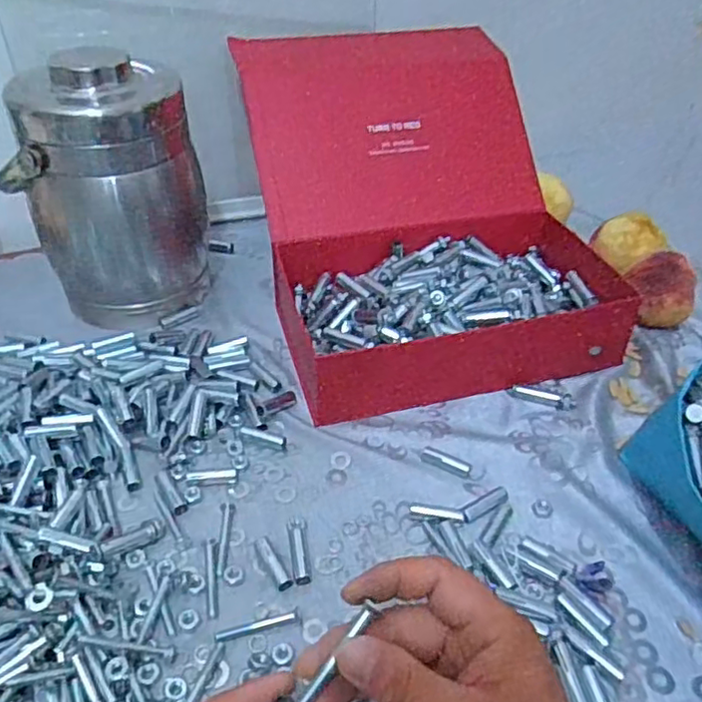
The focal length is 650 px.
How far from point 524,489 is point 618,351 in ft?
0.591

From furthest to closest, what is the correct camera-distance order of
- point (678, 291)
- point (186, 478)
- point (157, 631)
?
point (678, 291), point (186, 478), point (157, 631)

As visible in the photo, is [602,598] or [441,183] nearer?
[602,598]

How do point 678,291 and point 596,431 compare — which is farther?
point 678,291

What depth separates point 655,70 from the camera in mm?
963

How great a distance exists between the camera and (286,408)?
0.557 m

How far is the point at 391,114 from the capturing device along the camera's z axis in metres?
0.679

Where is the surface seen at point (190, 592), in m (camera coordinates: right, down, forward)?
(-0.106, 0.159, 0.425)

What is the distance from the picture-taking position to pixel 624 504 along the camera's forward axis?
490mm

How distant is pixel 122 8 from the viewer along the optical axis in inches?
26.62

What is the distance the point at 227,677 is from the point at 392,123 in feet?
1.754

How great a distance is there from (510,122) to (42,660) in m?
0.635

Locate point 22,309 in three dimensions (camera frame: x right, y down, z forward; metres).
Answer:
(-0.341, -0.043, 0.669)

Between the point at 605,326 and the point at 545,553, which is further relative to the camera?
the point at 605,326

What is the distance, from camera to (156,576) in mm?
431

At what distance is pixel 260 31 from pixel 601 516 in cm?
62.2

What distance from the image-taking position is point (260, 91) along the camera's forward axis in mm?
650

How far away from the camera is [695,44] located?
2.963 ft

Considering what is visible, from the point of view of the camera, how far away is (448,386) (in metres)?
0.571

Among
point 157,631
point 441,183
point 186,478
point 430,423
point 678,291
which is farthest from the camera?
point 441,183

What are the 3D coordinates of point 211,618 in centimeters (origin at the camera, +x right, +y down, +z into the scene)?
(-8.9, 17.2, 41.3)

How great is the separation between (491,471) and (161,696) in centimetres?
27.8

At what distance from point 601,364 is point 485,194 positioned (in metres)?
0.222
